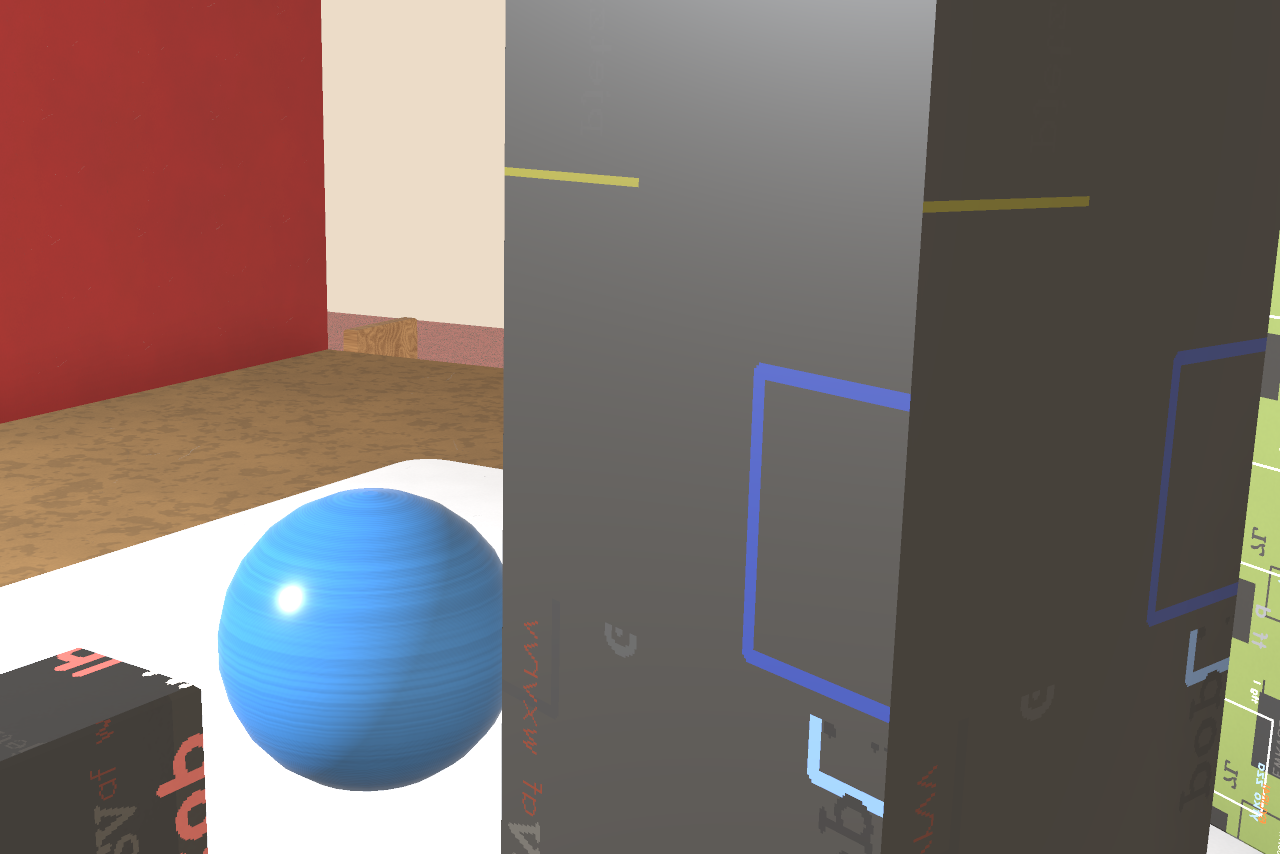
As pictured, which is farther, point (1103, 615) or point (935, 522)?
point (1103, 615)

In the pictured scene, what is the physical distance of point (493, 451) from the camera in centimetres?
69.2

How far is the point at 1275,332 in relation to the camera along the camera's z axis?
31.3 cm

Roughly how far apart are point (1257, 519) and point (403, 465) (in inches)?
16.25

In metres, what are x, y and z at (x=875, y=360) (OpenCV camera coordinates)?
(0.023, -0.006, 0.141)

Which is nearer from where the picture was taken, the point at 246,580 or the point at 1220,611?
the point at 1220,611

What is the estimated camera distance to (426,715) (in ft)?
1.045

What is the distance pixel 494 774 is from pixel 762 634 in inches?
8.39

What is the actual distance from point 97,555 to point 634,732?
0.394 metres

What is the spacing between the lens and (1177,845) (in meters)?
0.190

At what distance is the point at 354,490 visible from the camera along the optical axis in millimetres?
344

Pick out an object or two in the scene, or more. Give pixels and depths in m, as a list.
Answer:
- ball (365, 639): 0.312 m

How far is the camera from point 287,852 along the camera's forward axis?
12.48 inches

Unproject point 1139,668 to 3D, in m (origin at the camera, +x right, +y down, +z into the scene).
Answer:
(0.060, 0.029, 0.175)

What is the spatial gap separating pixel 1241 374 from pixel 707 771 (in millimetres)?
81

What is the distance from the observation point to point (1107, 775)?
0.175 meters

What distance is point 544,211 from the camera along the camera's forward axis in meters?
0.180

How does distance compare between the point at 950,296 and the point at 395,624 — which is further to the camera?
the point at 395,624
